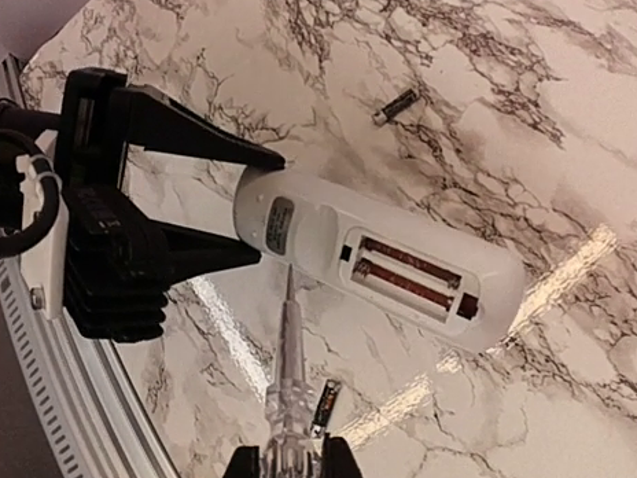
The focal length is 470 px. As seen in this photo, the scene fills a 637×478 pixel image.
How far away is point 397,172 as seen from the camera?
342mm

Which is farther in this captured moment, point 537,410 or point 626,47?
point 626,47

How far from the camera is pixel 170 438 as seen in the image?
347 mm

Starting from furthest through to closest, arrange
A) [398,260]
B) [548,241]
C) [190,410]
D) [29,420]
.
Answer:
1. [29,420]
2. [190,410]
3. [548,241]
4. [398,260]

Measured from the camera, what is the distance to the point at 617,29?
308 mm

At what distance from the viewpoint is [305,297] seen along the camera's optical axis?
34.2cm

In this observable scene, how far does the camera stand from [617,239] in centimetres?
28.1

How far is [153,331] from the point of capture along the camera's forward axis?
12.5 centimetres

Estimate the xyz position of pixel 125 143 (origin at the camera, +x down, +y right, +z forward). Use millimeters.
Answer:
(-37, -74, 170)

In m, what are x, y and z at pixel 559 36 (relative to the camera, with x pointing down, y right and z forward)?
(-0.159, 0.197, 0.324)

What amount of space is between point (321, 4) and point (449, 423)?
0.364 meters

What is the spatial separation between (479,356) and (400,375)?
2.15 inches

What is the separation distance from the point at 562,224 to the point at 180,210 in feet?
0.994

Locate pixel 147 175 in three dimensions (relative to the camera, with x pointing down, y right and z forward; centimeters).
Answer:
(-5.9, -15.8, 41.7)

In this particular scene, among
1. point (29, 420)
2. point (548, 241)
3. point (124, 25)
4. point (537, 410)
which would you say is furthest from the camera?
point (124, 25)

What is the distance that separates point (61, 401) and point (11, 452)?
0.109 metres

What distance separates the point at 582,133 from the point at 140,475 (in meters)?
0.439

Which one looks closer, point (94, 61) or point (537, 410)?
point (537, 410)

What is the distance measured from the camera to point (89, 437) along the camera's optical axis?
0.368 meters

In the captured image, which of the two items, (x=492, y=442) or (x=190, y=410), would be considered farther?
(x=190, y=410)

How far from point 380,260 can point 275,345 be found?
0.169 meters

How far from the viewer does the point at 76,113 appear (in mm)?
163

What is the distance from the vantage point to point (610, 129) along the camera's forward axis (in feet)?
0.973
